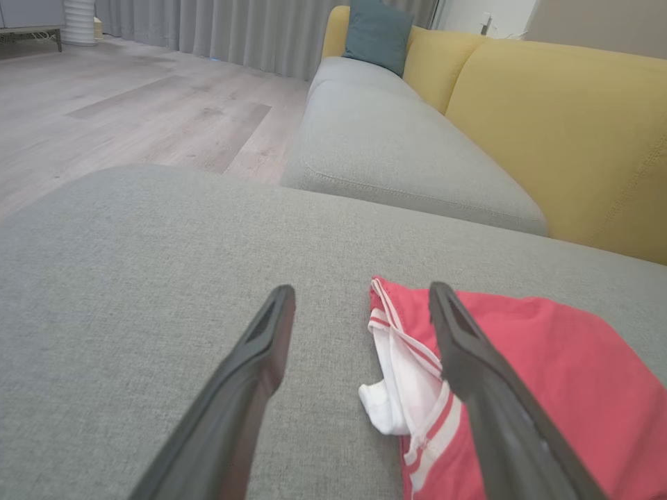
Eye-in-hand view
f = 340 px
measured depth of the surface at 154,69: 251.9 centimetres
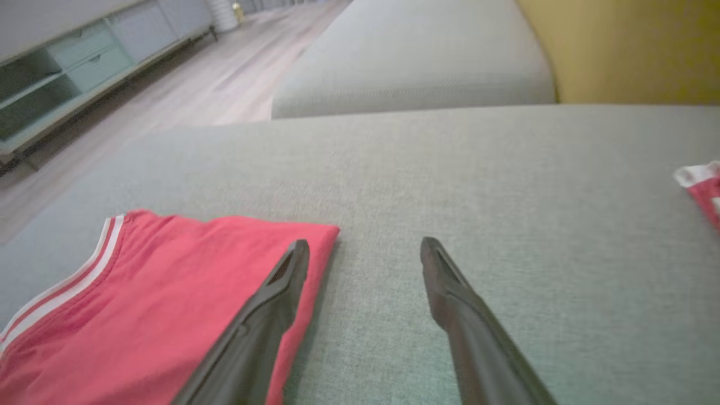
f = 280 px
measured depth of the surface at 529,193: 21.9 centimetres
